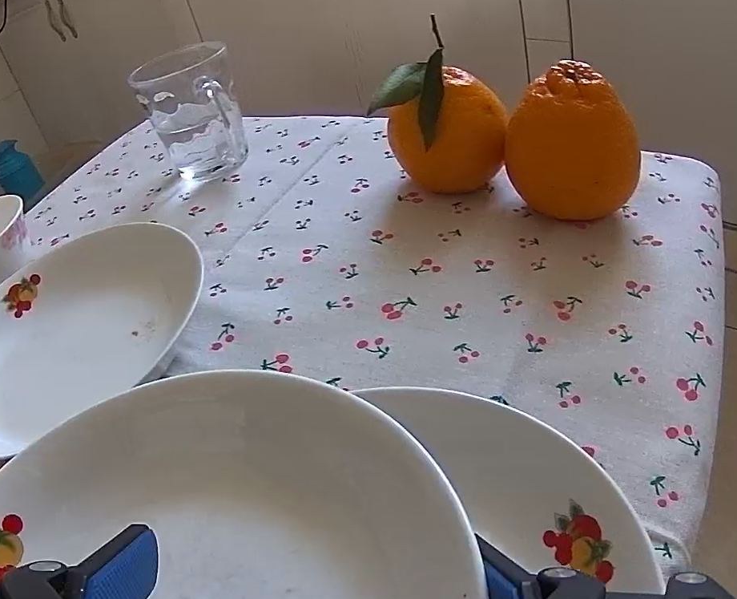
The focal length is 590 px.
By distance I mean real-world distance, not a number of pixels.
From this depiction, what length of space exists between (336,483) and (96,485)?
0.253 ft

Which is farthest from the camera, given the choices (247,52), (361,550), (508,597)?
(247,52)

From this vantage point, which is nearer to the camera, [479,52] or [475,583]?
[475,583]

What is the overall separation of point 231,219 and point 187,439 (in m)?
0.259

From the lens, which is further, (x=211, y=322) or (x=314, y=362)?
(x=211, y=322)

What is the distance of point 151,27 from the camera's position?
1.316m

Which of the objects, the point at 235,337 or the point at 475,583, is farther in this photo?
the point at 235,337

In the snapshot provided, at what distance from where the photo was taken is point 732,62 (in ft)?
2.678

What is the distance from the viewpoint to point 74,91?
158.6 cm

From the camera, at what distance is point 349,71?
1.206 metres

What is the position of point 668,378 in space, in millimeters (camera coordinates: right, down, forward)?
(135, 30, 242)

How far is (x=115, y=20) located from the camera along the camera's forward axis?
52.74 inches

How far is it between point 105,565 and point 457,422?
0.124 meters

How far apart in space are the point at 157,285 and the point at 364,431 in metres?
0.232

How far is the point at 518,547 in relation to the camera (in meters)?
0.179

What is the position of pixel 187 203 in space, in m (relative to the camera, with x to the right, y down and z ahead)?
(-0.135, -0.076, 0.439)

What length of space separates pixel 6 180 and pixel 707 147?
1.758m

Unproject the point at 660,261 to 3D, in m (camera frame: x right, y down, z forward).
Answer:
(0.161, -0.026, 0.302)

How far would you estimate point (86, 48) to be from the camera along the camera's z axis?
1444 millimetres

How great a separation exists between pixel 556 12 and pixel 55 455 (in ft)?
3.415

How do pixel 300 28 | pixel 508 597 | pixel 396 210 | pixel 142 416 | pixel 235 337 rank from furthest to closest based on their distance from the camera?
pixel 300 28
pixel 396 210
pixel 235 337
pixel 142 416
pixel 508 597

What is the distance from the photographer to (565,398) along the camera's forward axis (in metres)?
0.246

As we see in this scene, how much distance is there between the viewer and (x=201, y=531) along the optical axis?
0.154 meters
